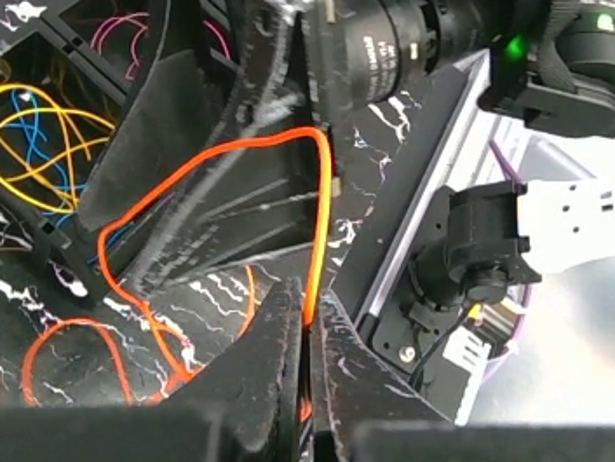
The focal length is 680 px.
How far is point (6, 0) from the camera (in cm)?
58.5
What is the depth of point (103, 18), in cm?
58.3
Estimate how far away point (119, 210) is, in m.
0.296
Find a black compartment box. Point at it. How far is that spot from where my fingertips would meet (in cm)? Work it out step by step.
Where the fingertips would meet: pixel (310, 300), depth: about 14.9 cm
Black compartment box: pixel (44, 61), depth: about 52.4 cm
Ahead = object depth - fingertip depth = 52.4 - 14.9 = 37.5 cm
Right of the fingertips: about -21.1 cm
Down from the fingertips: about -13.6 cm
Straight-line distance = sqrt(ahead^2 + right^2 + down^2) = sqrt(37.5^2 + (-21.1)^2 + (-13.6)^2) = 45.1 cm
